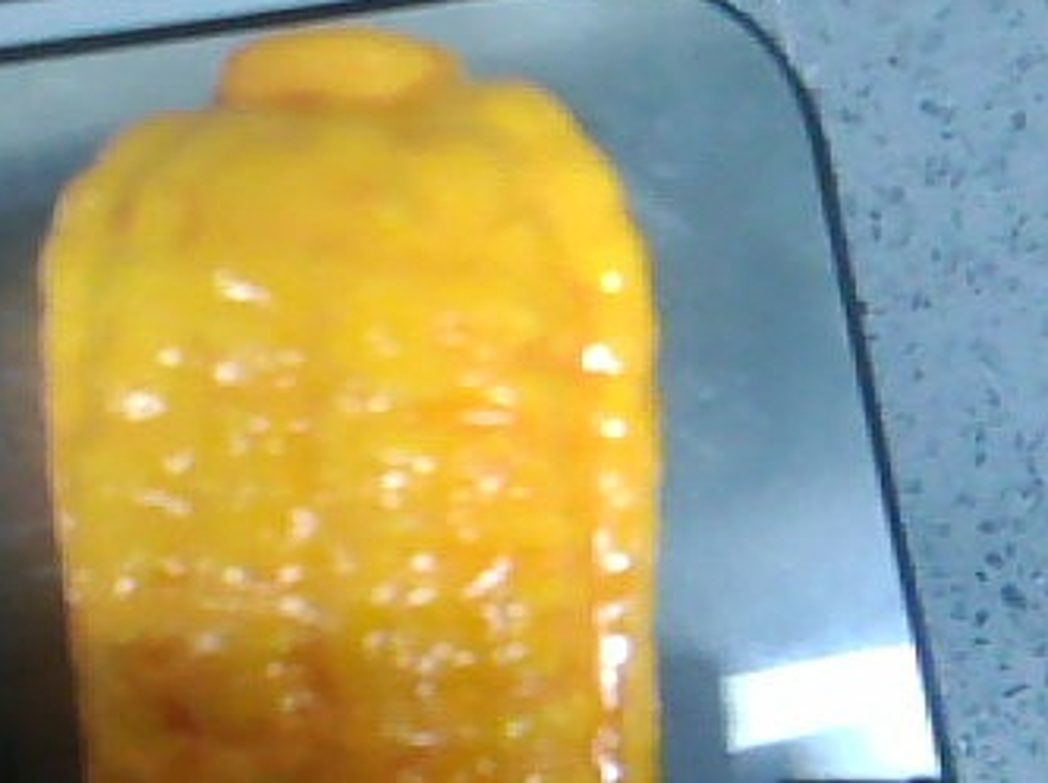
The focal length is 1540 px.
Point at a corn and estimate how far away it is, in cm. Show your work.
Location: (350, 338)
Edges: (81, 697), (654, 678)
Size in pixels = sqrt((654 - 81)**2 + (697 - 678)**2) = 573 px
Actual size ~ 3.8 cm
Distance from the camera = focal length * actual size / size in pixels = 1540 * 3.8 / 573 = 10.2 cm
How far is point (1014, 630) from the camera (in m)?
0.20
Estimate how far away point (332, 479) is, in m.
0.10
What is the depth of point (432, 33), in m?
0.14
